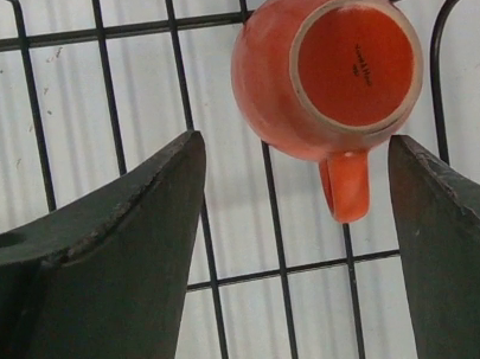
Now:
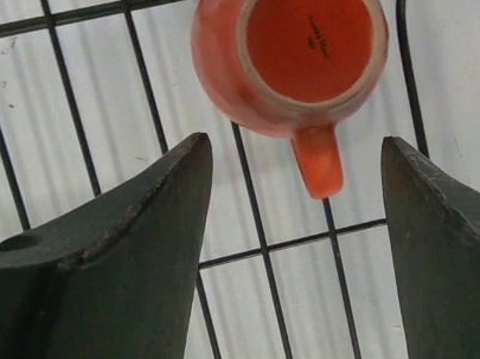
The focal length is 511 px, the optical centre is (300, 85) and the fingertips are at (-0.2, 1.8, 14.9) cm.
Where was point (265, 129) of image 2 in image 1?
[299, 150]
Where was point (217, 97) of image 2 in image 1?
[256, 116]
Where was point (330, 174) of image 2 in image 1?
[357, 199]
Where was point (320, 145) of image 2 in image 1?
[352, 169]
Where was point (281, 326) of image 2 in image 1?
[293, 351]
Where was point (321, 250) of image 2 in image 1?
[338, 277]
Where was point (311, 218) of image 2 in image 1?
[330, 244]
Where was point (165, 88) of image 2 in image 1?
[198, 106]
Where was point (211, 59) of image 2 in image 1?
[256, 80]
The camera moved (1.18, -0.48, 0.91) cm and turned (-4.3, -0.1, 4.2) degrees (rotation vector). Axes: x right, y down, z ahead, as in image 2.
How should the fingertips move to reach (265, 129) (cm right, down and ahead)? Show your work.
Same point in image 1: (299, 150)
Lens distortion: small
Without the rotation = (299, 150) rotated by (4.3, 0.1, -4.2) degrees = (303, 111)
Shift in x = 303 − 265 = 38 px
Pixels from centre = 303 − 300 = 3 px
Depth = (focal length × move right − pixels from centre × move ahead) ÷ shift = (511 × 1.18 − 3 × 0.91) ÷ 38 = (602.98 − 2.73) ÷ 38 = 600.25 ÷ 38 = 15.8 cm
Right of the camera = (x − centre x) × depth ÷ focal length = (265 − 300) × 15.8 ÷ 511 = -1.1 cm
Down from the camera = (y − centre y) × depth ÷ focal length = (129 − 85) × 15.8 ÷ 511 = 1.4 cm
Offset = (right, down, depth) − fingertips = (-1.1, 1.4, 15.8) − (-0.2, 1.8, 14.9) = (-0.9, -0.4, 0.9) cm
Would the fingertips close on that exact spot? maybe
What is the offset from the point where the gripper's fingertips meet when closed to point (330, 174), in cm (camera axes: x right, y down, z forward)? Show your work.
Same point in image 1: (357, 199)
Lens distortion: small
Without the rotation = (357, 199) rotated by (4.3, 0.1, -4.2) degrees = (364, 155)
Shift in x = 364 − 330 = 34 px
Pixels from centre = 364 − 300 = 64 px
Depth = (focal length × move right − pixels from centre × move ahead) ÷ shift = (511 × 1.18 − 64 × 0.91) ÷ 34 = (602.98 − 58.24) ÷ 34 = 544.74 ÷ 34 = 16.0 cm
Right of the camera = (x − centre x) × depth ÷ focal length = (330 − 300) × 16.0 ÷ 511 = 0.9 cm
Down from the camera = (y − centre y) × depth ÷ focal length = (174 − 85) × 16.0 ÷ 511 = 2.8 cm
Offset = (right, down, depth) − fingertips = (0.9, 2.8, 16.0) − (-0.2, 1.8, 14.9) = (1.1, 1.0, 1.1) cm
Would the fingertips close on that exact spot? maybe
